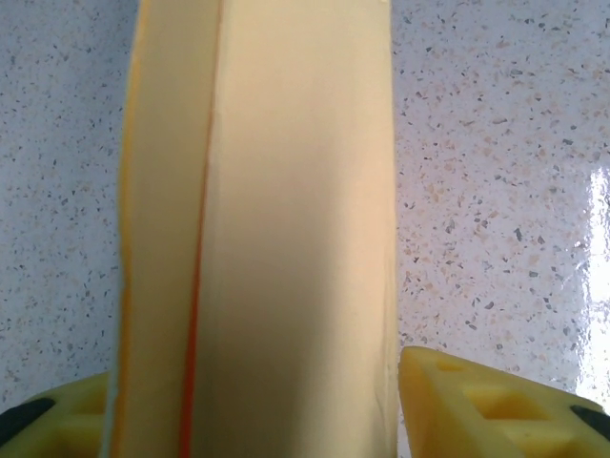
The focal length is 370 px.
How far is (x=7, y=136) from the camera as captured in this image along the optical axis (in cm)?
23.9

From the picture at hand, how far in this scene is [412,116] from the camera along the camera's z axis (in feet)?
0.604

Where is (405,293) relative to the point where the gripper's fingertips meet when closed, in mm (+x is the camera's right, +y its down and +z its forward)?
(44, -5, 75)

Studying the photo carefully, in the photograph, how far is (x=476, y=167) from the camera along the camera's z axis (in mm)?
172

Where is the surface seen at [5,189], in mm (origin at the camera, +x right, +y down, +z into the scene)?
(-188, -25, 230)

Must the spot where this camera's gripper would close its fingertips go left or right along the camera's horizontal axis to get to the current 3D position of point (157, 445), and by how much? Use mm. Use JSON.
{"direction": "left", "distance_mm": 25}

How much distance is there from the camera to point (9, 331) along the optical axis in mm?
208

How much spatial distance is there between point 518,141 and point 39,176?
0.269m

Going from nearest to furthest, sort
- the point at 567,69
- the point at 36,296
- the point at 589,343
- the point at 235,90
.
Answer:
the point at 235,90
the point at 589,343
the point at 567,69
the point at 36,296

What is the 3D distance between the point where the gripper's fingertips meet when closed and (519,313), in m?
0.110

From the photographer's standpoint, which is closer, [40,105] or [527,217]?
[527,217]

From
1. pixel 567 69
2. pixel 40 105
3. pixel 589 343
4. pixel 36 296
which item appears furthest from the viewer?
pixel 40 105

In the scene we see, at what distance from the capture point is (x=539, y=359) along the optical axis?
0.151m

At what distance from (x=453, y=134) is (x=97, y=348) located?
21.2 centimetres

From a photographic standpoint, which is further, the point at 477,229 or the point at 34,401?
the point at 477,229

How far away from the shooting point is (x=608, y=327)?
5.83 inches

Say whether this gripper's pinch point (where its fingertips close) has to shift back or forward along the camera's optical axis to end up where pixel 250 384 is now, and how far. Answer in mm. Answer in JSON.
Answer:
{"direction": "back", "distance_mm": 37}

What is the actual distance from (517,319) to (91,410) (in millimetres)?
157

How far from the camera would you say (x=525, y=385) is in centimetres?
6.9

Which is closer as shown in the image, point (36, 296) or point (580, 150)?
point (580, 150)

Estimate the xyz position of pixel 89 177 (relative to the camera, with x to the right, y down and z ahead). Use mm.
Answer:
(-128, -30, 219)

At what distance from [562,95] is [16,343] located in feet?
1.018

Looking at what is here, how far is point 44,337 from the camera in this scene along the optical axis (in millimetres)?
203

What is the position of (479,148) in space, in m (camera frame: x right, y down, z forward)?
(0.082, -0.038, 0.174)

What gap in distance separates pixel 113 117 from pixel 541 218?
238mm

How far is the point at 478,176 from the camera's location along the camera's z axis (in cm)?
17.1

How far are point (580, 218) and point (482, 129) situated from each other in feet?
0.188
